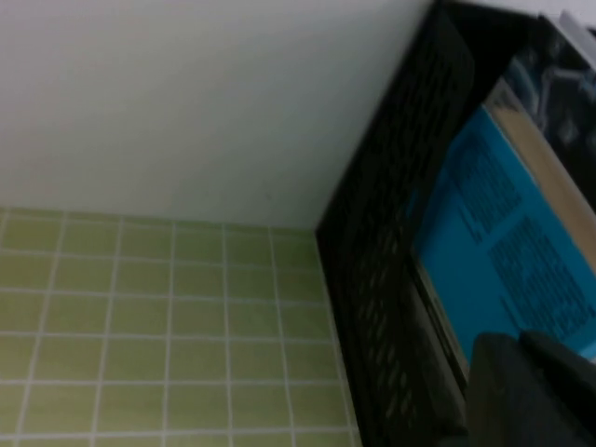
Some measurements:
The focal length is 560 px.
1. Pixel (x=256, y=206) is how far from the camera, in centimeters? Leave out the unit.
57.3
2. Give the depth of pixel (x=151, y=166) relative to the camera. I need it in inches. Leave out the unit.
20.3
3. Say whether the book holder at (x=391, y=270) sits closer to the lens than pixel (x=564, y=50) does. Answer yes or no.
No
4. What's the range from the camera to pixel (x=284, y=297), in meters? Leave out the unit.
0.552
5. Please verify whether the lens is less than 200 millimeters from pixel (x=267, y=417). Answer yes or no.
No
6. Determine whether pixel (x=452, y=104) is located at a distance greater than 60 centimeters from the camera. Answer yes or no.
No
